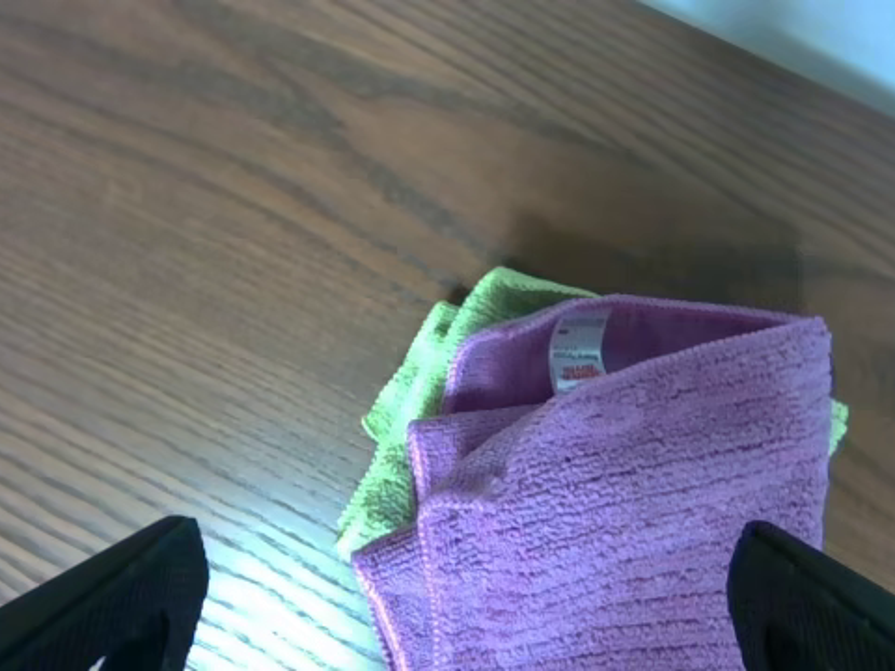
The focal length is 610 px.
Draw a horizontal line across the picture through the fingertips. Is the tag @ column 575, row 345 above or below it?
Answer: In the picture, the tag @ column 575, row 345 is above the fingertips.
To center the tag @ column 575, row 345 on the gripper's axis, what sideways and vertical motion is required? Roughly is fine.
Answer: Shift 0.04 metres to the right and 0.03 metres down.
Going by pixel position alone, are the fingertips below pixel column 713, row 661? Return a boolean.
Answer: False.
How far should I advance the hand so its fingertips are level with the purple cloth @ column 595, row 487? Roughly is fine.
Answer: 0.07 metres more.
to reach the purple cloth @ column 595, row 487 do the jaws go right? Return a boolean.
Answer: true
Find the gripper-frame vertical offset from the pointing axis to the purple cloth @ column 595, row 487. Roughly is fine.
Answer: Move the gripper 0.05 metres down.
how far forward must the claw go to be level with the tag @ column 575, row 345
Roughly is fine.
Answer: 0.13 metres or so.
